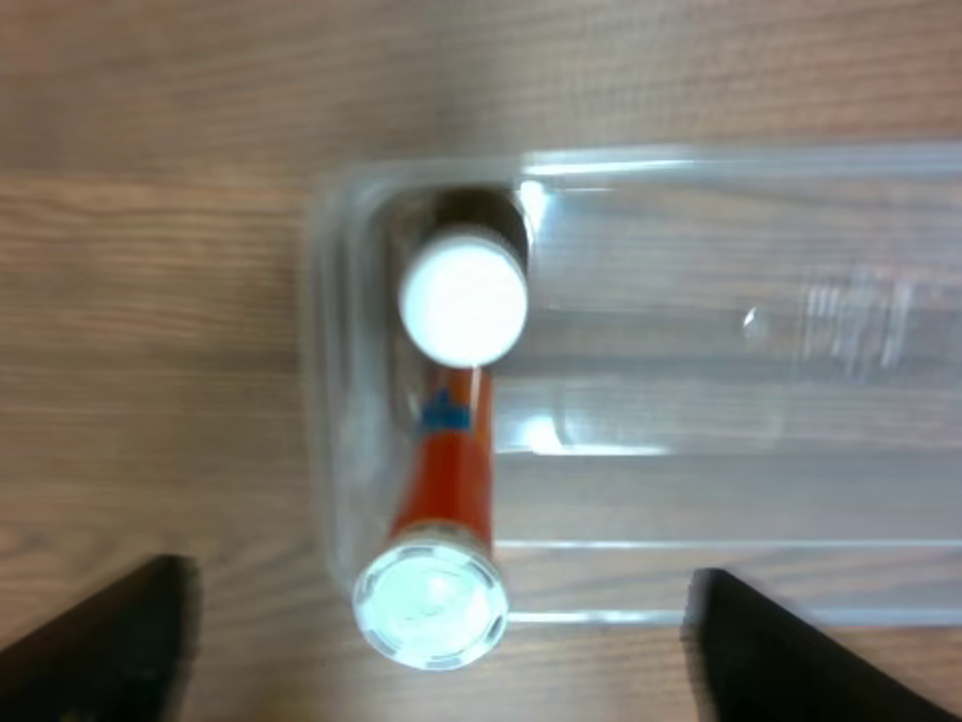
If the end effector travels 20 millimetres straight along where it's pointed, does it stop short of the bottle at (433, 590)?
Yes.
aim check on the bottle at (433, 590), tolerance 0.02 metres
No.
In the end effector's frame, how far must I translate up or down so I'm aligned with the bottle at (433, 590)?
36 millimetres down.
